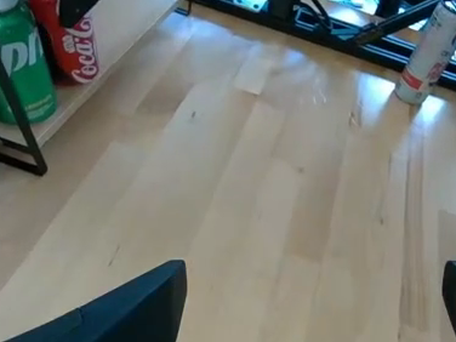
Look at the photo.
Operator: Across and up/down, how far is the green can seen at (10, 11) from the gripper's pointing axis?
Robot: The gripper should go 23.1 cm to the left and 9.8 cm up.
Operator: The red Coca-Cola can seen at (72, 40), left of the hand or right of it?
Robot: Easy: left.
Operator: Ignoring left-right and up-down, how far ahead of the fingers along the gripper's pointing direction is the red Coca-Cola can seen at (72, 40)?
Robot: Roughly 33.9 cm.
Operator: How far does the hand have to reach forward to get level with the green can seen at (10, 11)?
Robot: About 25.9 cm.
